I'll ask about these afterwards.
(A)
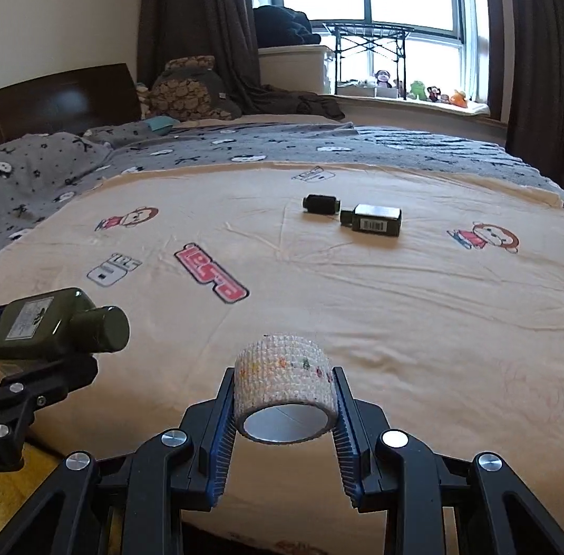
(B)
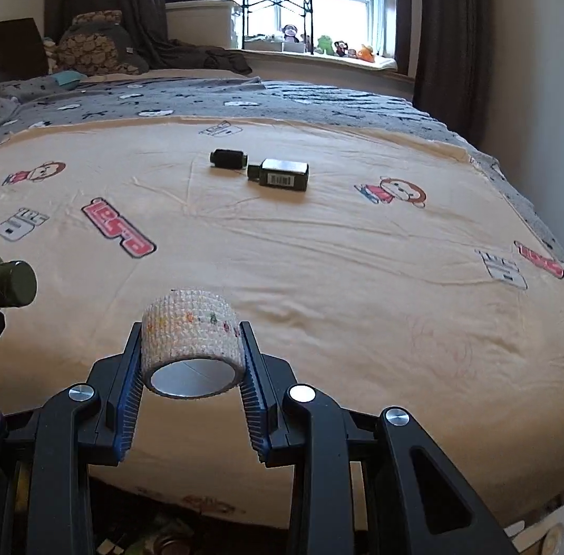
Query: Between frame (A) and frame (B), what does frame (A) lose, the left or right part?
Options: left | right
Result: right
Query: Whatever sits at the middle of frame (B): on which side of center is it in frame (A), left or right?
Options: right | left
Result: right
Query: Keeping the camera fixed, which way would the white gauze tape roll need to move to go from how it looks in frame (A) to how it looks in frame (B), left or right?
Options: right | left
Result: left
